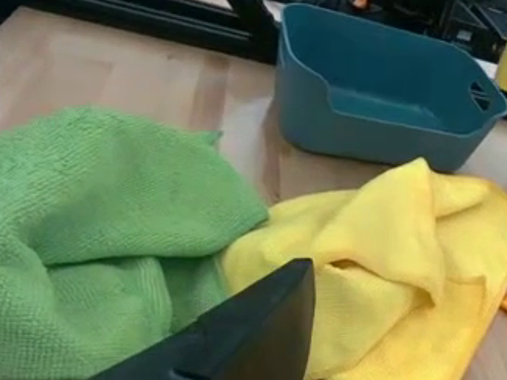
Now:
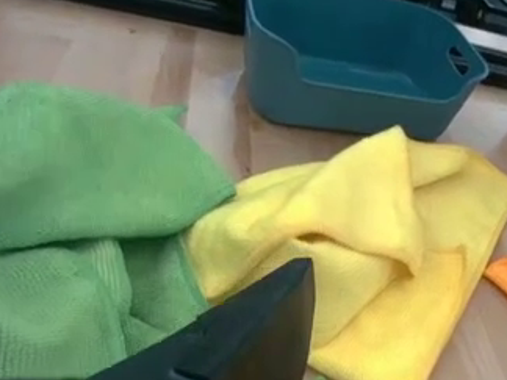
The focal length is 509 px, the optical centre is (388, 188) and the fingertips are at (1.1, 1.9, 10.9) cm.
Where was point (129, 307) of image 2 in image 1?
[169, 323]
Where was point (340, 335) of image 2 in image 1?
[364, 359]
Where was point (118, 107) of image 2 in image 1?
[161, 131]
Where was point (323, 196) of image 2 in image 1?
[353, 223]
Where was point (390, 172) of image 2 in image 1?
[414, 203]
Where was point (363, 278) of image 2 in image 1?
[388, 305]
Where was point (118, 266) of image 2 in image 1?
[159, 284]
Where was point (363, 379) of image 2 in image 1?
out of view
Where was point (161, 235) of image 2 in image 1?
[198, 255]
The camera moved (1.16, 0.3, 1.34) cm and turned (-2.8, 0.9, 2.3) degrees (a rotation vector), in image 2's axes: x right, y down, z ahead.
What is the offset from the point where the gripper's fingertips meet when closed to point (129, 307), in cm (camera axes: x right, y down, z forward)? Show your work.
In image 1: (169, 323)
Lens distortion: small
With the camera's turn undone = (169, 323) rotated by (2.8, -0.9, -2.3) degrees = (167, 306)
Shift in x = 167 − 129 = 38 px
Pixels from centre = 167 − 388 = -221 px
Depth = (focal length × move right − pixels from centre × move ahead) ÷ shift = (509 × 1.16 − (-221) × 1.34) ÷ 38 = (590.44 − (-296.14)) ÷ 38 = 886.58 ÷ 38 = 23.3 cm
Right of the camera ≈ -12.0 cm
Down from the camera ≈ 5.5 cm
Offset = (right, down, depth) − fingertips = (-12.0, 5.5, 23.3) − (1.1, 1.9, 10.9) = (-13.1, 3.6, 12.4) cm
Between the fingers? no
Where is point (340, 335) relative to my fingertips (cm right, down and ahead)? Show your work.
In image 1: (364, 359)
Lens distortion: small
With the camera's turn undone = (364, 359) rotated by (2.8, -0.9, -2.3) degrees = (363, 333)
Shift in x = 363 − 340 = 23 px
Pixels from centre = 363 − 388 = -25 px
Depth = (focal length × move right − pixels from centre × move ahead) ÷ shift = (509 × 1.16 − (-25) × 1.34) ÷ 23 = (590.44 − (-33.5)) ÷ 23 = 623.94 ÷ 23 = 27.1 cm
Right of the camera = (x − centre x) × depth ÷ focal length = (340 − 388) × 27.1 ÷ 509 = -2.6 cm
Down from the camera = (y − centre y) × depth ÷ focal length = (335 − 188) × 27.1 ÷ 509 = 7.8 cm
Offset = (right, down, depth) − fingertips = (-2.6, 7.8, 27.1) − (1.1, 1.9, 10.9) = (-3.7, 5.9, 16.2) cm
Between the fingers? no
